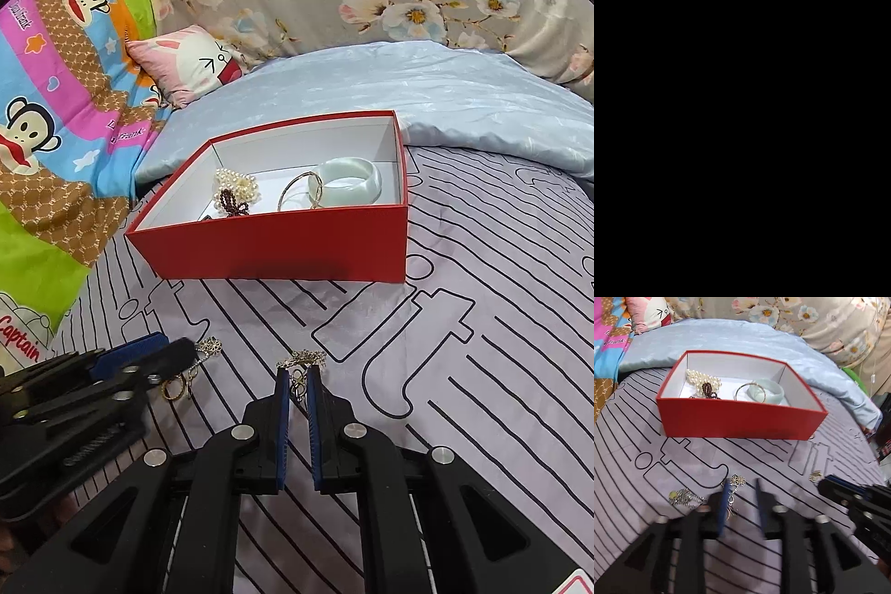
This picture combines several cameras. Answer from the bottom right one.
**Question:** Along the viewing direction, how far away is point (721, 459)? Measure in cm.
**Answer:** The depth is 17.5 cm.

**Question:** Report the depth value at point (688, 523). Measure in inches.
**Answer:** It's 2.5 in away.

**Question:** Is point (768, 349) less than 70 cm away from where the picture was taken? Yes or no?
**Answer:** yes

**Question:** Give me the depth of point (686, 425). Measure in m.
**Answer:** That's 0.163 m.

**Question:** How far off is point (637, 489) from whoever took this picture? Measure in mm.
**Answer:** Its depth is about 125 mm.

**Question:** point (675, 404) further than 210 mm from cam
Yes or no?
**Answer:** no

